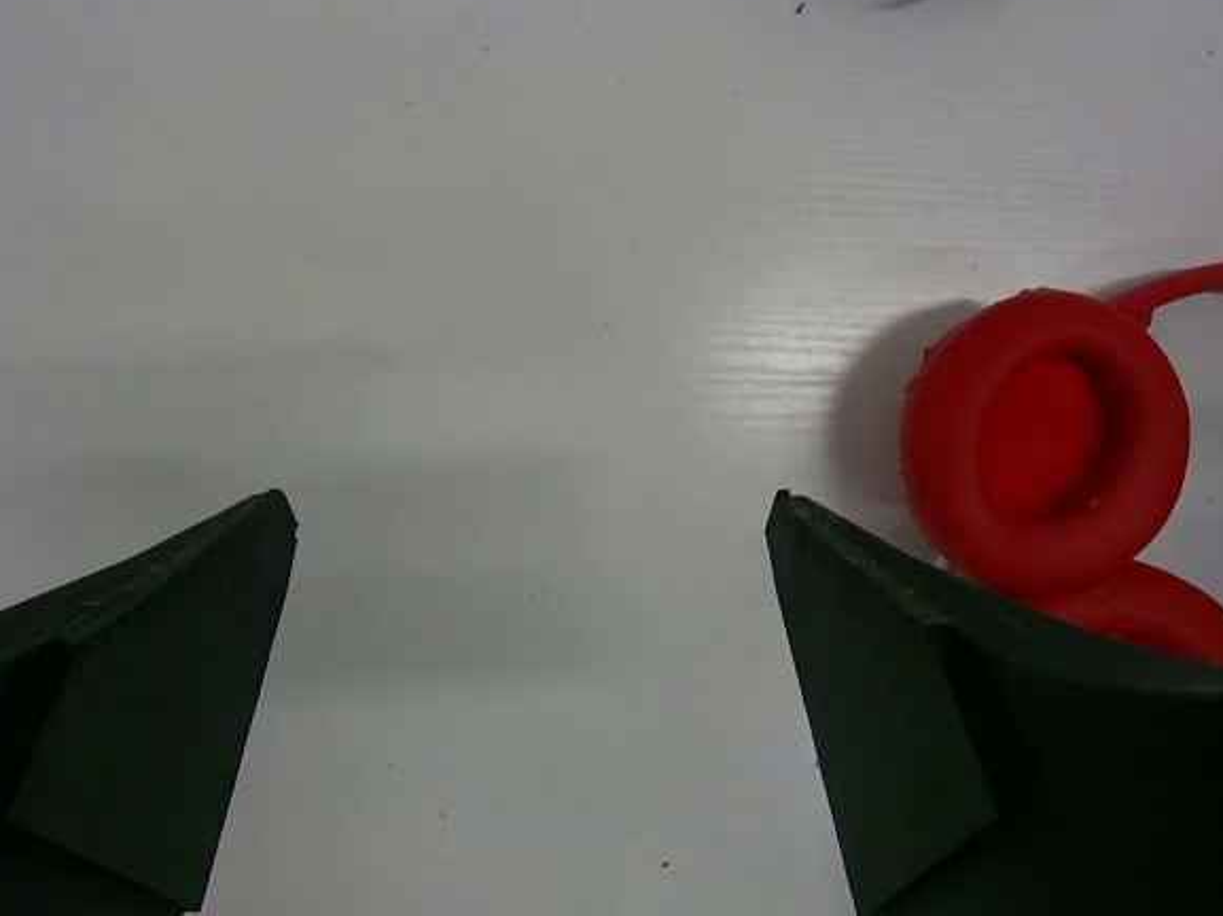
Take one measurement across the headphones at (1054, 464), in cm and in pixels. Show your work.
Actual span ≈ 8.2 cm
Edge pixels: (901, 464), (1185, 464)
Apparent span = 1185 - 901 = 284 px
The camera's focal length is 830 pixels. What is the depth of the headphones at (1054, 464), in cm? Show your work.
Depth = focal length · actual span / apparent span = 830 · 8.2 / 284 = 24.0 cm
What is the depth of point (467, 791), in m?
0.299
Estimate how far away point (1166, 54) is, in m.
0.288
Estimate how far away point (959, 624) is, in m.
0.085
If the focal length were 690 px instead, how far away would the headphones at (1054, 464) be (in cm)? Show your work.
Depth = focal length · actual span / apparent span = 690 · 8.2 / 284 = 19.9 cm
